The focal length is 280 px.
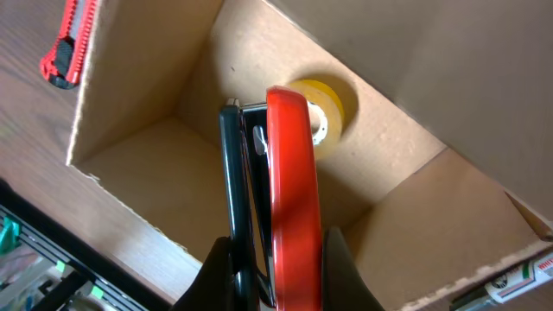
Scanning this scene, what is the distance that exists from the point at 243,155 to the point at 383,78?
0.186ft

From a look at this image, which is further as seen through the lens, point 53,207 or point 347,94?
point 53,207

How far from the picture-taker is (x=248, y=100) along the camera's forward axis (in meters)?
0.22

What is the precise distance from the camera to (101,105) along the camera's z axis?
148 millimetres

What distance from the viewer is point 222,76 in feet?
0.71

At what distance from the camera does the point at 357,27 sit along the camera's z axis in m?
0.10

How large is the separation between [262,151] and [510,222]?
0.362 ft

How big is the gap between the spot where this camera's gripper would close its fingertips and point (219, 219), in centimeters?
11.0

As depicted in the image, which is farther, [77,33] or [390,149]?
[77,33]

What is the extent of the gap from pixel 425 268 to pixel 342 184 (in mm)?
98

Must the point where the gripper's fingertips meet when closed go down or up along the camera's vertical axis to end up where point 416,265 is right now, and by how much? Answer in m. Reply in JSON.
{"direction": "down", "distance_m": 0.022}

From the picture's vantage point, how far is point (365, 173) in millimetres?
216

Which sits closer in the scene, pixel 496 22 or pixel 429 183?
pixel 496 22

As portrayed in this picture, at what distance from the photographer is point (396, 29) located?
100mm

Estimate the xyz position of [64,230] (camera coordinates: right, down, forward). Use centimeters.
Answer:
(-29.6, 10.8, 39.2)

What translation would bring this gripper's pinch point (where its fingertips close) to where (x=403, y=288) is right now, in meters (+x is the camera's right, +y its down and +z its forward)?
(0.066, 0.033, 0.047)

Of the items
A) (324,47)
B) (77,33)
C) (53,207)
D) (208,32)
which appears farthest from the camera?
(53,207)

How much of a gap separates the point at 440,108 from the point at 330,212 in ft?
0.53

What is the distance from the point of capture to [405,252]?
0.512 ft

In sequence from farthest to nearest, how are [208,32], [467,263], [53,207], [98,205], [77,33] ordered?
[53,207] > [98,205] > [77,33] > [208,32] > [467,263]

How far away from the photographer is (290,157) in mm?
68

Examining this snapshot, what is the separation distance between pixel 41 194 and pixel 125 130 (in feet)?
0.94

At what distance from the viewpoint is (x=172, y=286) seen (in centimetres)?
37.6

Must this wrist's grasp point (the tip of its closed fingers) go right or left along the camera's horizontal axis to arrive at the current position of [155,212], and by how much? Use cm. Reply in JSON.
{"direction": "left", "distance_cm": 7.4}

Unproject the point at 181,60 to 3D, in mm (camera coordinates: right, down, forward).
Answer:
(-65, -65, 194)

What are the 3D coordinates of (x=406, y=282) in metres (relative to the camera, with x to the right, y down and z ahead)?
(0.067, 0.065, 0.141)

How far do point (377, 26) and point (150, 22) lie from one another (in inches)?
4.29
